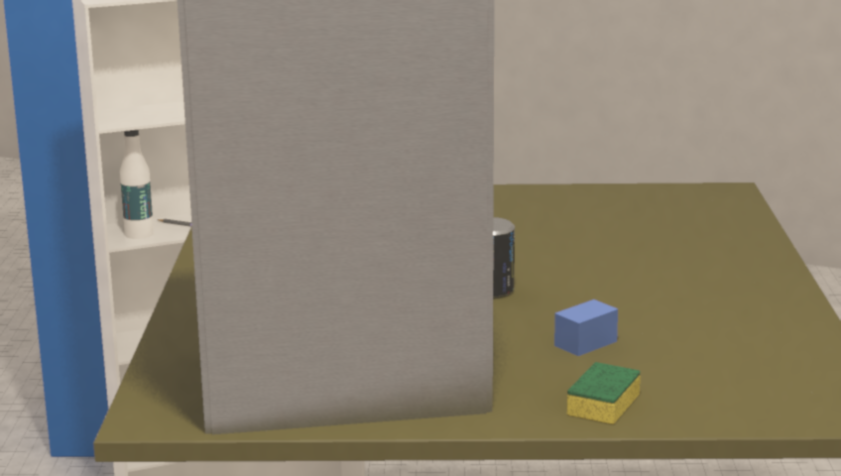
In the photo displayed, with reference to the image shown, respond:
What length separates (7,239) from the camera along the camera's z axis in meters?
5.441

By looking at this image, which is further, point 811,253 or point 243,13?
point 811,253

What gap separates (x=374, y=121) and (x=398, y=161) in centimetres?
5.8

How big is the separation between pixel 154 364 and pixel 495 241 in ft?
1.792

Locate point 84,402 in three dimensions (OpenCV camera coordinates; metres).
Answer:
(-0.834, 0.408, 3.851)

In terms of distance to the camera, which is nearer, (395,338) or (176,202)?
(395,338)

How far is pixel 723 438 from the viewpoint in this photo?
1.944 metres

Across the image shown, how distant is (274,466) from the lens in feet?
11.854

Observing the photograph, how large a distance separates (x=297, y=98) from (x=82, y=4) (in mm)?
1287

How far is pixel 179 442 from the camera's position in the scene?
6.407 feet

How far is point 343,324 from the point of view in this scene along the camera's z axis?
194.4 cm

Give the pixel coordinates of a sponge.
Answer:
[603,393]

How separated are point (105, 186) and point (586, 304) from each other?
138.0cm

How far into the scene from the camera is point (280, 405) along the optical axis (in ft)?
6.458

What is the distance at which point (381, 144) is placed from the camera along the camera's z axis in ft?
6.141

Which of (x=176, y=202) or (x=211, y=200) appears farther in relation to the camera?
(x=176, y=202)

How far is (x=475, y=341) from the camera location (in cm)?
197.8

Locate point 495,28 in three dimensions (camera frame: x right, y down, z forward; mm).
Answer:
(256, -718, 5310)
